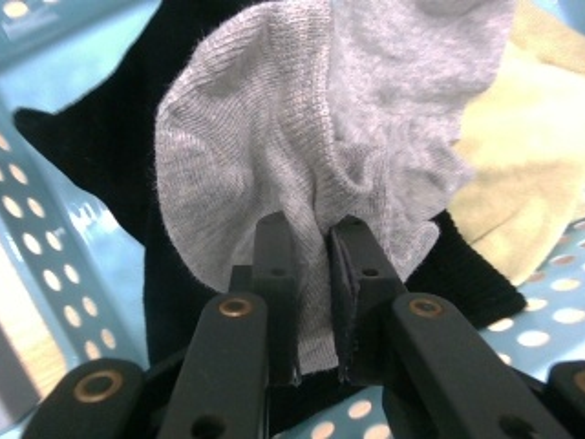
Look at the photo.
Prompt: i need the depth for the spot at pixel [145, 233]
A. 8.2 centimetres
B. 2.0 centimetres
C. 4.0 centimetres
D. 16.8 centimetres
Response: D

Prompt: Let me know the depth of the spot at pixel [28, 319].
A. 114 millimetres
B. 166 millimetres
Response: B

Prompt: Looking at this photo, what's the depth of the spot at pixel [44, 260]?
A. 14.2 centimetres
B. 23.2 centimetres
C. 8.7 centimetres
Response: A

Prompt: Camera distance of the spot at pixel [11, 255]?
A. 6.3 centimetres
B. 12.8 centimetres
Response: B

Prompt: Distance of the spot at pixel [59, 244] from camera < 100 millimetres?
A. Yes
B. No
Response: B

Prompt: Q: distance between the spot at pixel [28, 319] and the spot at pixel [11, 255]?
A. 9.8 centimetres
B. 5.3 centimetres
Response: B

